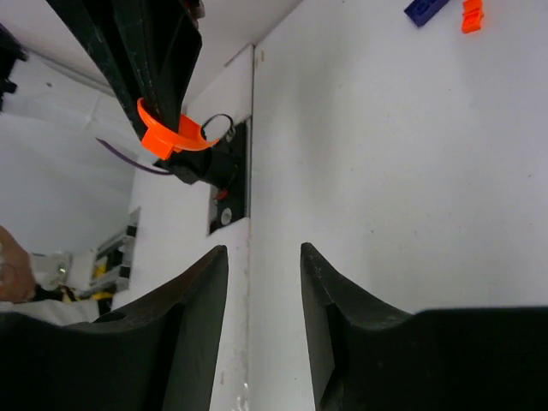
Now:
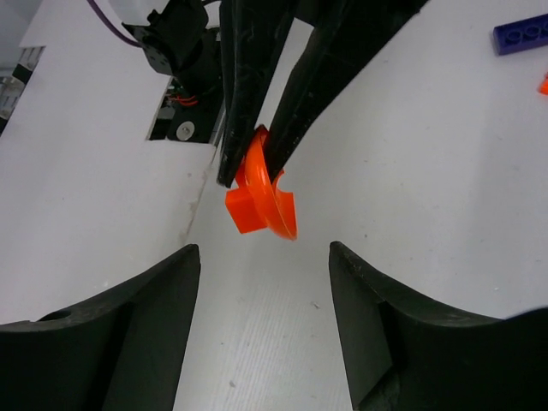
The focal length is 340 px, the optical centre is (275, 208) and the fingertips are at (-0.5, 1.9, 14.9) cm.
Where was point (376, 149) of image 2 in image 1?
[356, 155]
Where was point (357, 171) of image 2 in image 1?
[348, 182]
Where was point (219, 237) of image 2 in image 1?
[269, 290]
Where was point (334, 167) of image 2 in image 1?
[330, 188]
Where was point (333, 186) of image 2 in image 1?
[335, 204]
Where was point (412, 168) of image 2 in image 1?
[388, 155]
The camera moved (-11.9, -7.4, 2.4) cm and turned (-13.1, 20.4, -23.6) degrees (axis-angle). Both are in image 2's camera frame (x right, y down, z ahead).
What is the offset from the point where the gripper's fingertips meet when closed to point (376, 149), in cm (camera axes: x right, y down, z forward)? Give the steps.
Match in image 1: (356, 155)
Lens distortion: small
Without the rotation = (356, 155) rotated by (13.1, -20.4, 23.6) degrees = (268, 89)
Shift in x = 268 - 376 = -108 px
Pixels from centre = 268 - 275 = -7 px
Depth = (focal length * move right - pixels from centre * move ahead) / shift = (340 * (-11.9) - (-7) * 2.4) / (-108) = (-4046 - (-16.8)) / (-108) = -4029.2 / (-108) = 37.3 cm
Right of the camera = (x - centre x) * depth / focal length = (376 - 275) * 37.3 / 340 = 11.1 cm
Down from the camera = (y - centre y) * depth / focal length = (149 - 208) * 37.3 / 340 = -6.5 cm
From the fingertips = (right, down, depth) - fingertips = (11.1, -6.5, 37.3) - (-0.5, 1.9, 14.9) = (11.6, -8.4, 22.4) cm
Between the fingers? no
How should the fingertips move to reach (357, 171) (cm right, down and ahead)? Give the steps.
Match in image 1: (348, 182)
Lens distortion: small
Without the rotation = (348, 182) rotated by (13.1, -20.4, 23.6) degrees = (250, 111)
Shift in x = 250 - 357 = -107 px
Pixels from centre = 250 - 275 = -25 px
Depth = (focal length * move right - pixels from centre * move ahead) / shift = (340 * (-11.9) - (-25) * 2.4) / (-107) = (-4046 - (-60)) / (-107) = -3986 / (-107) = 37.3 cm
Right of the camera = (x - centre x) * depth / focal length = (357 - 275) * 37.3 / 340 = 9.0 cm
Down from the camera = (y - centre y) * depth / focal length = (171 - 208) * 37.3 / 340 = -4.1 cm
From the fingertips = (right, down, depth) - fingertips = (9.0, -4.1, 37.3) - (-0.5, 1.9, 14.9) = (9.5, -6.0, 22.4) cm
Between the fingers? no
